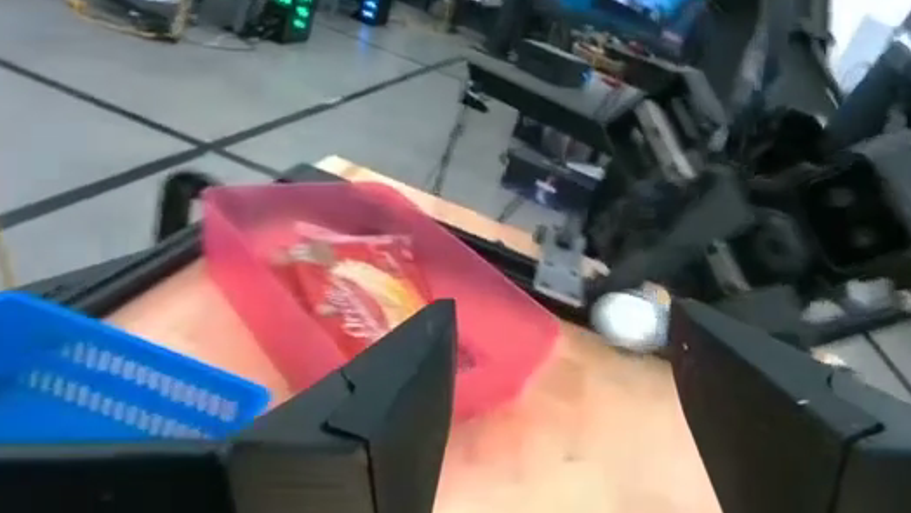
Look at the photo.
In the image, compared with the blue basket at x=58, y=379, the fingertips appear higher.
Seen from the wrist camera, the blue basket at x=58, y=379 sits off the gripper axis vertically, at 129 mm down.
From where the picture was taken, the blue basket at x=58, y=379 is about 300 mm away.
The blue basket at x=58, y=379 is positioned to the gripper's left.
